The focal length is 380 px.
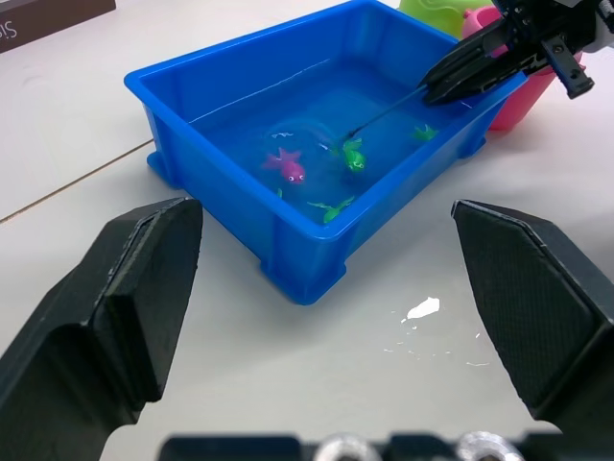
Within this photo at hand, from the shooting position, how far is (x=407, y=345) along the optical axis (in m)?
0.238

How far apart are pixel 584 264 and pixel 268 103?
0.325 metres

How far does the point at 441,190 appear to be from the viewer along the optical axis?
1.072ft

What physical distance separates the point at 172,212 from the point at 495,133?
400 millimetres

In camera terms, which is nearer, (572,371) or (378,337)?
(572,371)

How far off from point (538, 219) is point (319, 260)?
0.476 ft

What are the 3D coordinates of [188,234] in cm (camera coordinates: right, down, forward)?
(-2.7, 0.1, 8.8)

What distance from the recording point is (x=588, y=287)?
5.9 cm

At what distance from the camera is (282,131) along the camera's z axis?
1.087 ft

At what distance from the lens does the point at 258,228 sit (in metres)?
0.231

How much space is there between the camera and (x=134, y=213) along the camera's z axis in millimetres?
78

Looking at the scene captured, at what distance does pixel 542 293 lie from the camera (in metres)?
0.066

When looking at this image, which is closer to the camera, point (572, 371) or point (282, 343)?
point (572, 371)

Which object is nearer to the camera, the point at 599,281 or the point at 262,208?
the point at 599,281

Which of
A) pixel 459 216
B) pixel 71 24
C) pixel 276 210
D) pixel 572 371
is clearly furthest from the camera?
pixel 71 24

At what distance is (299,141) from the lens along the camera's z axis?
1.068 feet

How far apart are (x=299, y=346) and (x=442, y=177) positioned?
0.204m

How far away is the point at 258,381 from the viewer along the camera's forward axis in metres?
0.213

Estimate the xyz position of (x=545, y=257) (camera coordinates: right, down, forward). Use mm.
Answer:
(43, 5, 67)

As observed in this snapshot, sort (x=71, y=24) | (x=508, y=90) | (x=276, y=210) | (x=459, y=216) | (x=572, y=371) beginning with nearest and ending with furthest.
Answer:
(x=572, y=371), (x=459, y=216), (x=276, y=210), (x=508, y=90), (x=71, y=24)

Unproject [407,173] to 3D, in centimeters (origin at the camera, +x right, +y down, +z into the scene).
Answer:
(6.1, -3.4, 22.5)

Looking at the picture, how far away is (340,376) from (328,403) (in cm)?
1.7

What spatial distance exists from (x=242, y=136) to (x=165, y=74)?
3.09 inches
